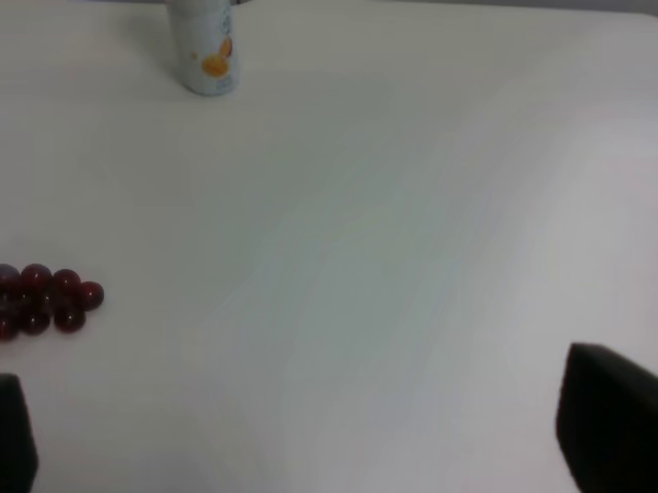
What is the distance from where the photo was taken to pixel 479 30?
58.8cm

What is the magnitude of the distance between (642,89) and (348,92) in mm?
251

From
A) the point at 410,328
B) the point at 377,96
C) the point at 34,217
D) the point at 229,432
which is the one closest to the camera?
the point at 229,432

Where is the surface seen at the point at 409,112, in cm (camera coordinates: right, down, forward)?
(6.2, -12.2, 52.6)

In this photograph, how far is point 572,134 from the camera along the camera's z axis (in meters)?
0.51

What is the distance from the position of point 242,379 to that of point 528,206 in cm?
24.4

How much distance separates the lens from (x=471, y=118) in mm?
522

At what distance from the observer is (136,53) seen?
1.858ft

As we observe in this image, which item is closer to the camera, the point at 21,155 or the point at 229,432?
the point at 229,432

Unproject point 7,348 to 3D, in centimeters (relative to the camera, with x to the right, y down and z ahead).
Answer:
(-20.5, 5.6, 39.9)

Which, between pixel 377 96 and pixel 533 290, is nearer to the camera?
pixel 533 290

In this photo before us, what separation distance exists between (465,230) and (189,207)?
0.663 feet

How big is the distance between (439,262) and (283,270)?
0.11 meters

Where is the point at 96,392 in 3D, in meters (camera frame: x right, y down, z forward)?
(-0.144, 0.080, 0.382)

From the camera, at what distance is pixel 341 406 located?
0.38 metres

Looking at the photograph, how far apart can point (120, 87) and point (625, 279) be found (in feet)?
1.40

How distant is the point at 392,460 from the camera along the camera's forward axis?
360 millimetres

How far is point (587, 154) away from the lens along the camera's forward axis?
1.636ft

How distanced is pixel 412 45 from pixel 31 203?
34.8 cm

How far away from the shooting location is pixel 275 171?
487 mm

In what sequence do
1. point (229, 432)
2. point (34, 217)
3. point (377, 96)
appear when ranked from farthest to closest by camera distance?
point (377, 96) > point (34, 217) > point (229, 432)

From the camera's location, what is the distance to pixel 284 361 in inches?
15.56

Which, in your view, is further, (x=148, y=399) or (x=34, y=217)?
(x=34, y=217)
